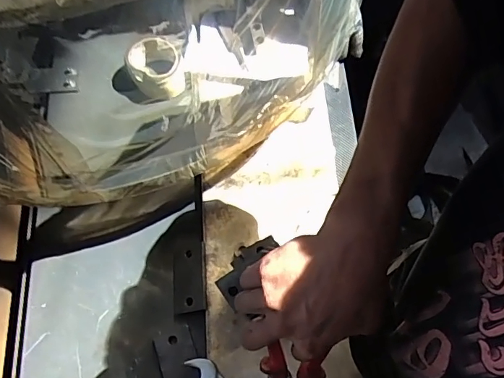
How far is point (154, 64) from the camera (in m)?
0.696
